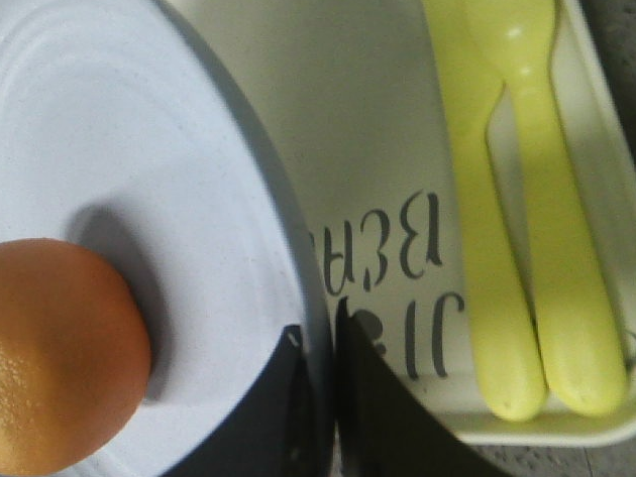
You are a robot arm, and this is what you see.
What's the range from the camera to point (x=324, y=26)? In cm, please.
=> 20.8 centimeters.
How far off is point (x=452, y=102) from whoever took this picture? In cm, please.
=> 17.3 centimeters.
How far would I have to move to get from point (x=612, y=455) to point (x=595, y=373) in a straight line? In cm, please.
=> 2.8 centimeters.
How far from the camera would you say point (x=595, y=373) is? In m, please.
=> 0.151 meters.
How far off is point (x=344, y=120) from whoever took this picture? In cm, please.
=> 20.5 centimeters.
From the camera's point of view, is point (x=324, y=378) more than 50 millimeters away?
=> Yes.
